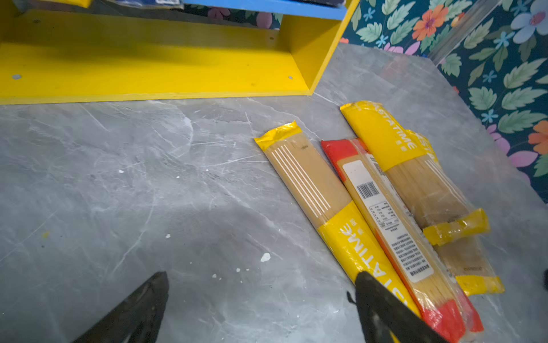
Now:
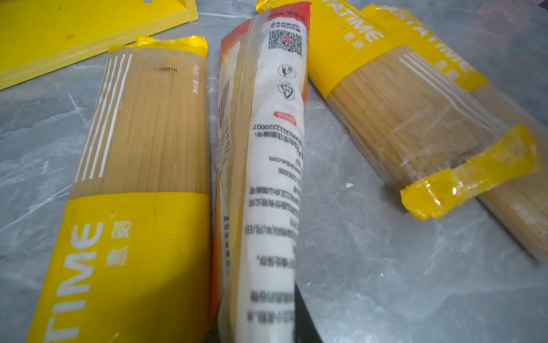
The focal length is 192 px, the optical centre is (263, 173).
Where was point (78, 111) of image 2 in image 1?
[249, 123]
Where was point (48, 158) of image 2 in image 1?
[235, 141]
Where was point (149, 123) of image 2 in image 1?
[291, 147]
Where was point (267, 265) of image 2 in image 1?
moved
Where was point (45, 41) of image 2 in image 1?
[241, 81]
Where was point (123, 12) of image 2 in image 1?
[278, 80]
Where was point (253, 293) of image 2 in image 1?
moved
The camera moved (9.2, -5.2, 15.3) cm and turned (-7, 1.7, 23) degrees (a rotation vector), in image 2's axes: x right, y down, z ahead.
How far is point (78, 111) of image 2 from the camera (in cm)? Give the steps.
In image 1: (249, 123)
Lens distortion: small
With the camera's turn undone = (249, 123) rotated by (7, -1.7, -23) degrees = (219, 109)
Shift in x = 219 - 78 = 141 px
Pixels from centre = 219 - 263 = -44 px
Depth = (focal length * move right - pixels from centre * move ahead) / shift = (192 * 9.2 - (-44) * 15.3) / 141 = (1766.4 - (-673.2)) / 141 = 2439.6 / 141 = 17.3 cm
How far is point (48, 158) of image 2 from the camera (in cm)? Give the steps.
In image 1: (235, 141)
Lens distortion: small
With the camera's turn undone = (235, 141) rotated by (7, -1.7, -23) degrees = (213, 132)
Shift in x = 213 - 48 = 165 px
Pixels from centre = 213 - 263 = -50 px
Depth = (focal length * move right - pixels from centre * move ahead) / shift = (192 * 9.2 - (-50) * 15.3) / 165 = (1766.4 - (-765)) / 165 = 2531.4 / 165 = 15.3 cm
